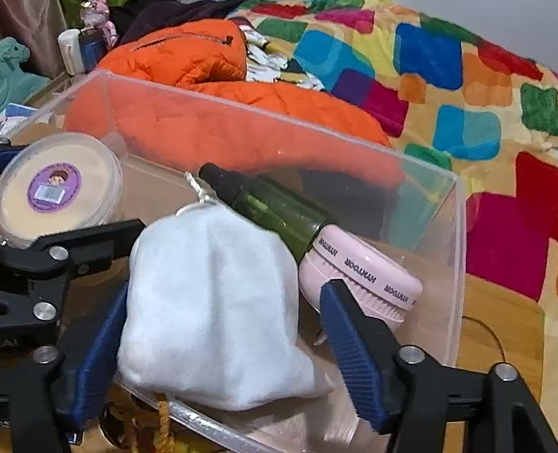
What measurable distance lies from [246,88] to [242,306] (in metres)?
0.283

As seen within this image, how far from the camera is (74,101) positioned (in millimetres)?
198

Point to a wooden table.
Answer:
(507,343)

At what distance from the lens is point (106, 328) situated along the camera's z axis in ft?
0.276

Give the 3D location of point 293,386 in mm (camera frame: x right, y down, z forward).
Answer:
(7, 62, 124)

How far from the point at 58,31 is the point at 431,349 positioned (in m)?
2.006

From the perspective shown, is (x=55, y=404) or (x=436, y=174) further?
(x=436, y=174)

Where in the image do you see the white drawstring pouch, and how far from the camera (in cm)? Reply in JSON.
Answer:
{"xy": [215, 310], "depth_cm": 11.0}

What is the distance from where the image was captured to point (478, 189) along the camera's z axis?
45.2 cm

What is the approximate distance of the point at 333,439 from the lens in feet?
0.498

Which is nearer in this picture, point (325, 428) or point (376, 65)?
point (325, 428)

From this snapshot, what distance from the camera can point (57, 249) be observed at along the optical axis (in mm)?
106

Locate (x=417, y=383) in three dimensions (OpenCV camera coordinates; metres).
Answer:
(0.034, 0.037, 0.072)

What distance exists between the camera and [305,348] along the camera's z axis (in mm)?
182

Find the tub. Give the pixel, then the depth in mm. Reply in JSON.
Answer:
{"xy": [58, 186], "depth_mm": 136}

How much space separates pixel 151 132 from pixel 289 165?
0.354ft

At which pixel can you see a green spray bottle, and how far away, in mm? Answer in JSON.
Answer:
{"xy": [265, 203], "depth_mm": 196}

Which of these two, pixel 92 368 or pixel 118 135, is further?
pixel 118 135

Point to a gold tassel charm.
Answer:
(159, 444)

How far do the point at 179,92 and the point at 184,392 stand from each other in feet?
0.574

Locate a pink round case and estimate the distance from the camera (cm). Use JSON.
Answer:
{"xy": [361, 279], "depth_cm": 14.4}

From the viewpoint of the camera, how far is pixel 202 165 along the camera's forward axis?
0.792ft

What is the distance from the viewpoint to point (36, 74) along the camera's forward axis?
4.641 feet
